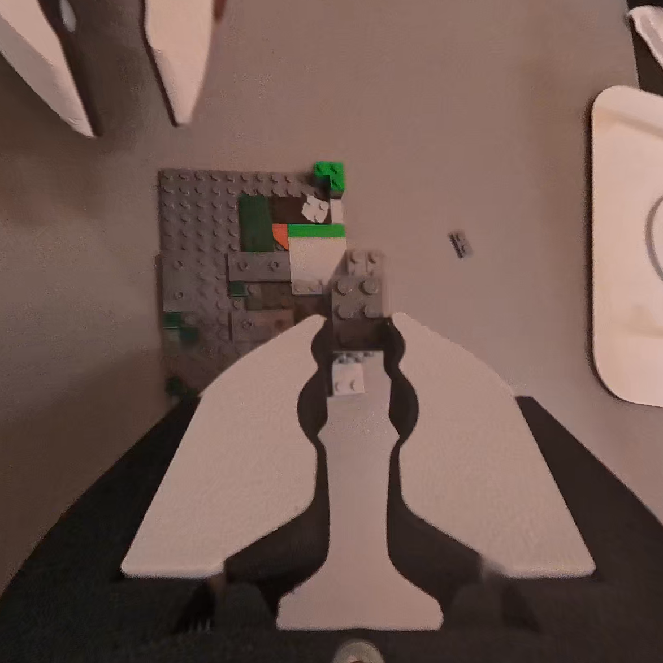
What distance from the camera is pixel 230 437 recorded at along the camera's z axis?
0.085 metres

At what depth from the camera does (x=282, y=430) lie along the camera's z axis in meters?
0.086

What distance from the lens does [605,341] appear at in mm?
276

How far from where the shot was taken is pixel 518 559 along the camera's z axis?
6.2cm

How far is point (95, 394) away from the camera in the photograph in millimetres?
227

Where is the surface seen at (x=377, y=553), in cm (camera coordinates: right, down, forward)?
(2.5, 11.6, 23.1)

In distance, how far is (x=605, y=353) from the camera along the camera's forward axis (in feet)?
0.899

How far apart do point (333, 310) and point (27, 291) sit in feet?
0.575

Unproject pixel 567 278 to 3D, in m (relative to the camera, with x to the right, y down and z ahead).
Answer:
(0.153, -0.033, 0.286)

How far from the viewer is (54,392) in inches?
8.85

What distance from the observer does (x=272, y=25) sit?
28.8 centimetres

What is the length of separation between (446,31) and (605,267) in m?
0.190

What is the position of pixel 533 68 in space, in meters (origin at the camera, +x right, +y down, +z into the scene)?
(0.142, -0.181, 0.317)

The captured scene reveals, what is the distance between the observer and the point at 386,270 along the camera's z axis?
26.6 centimetres
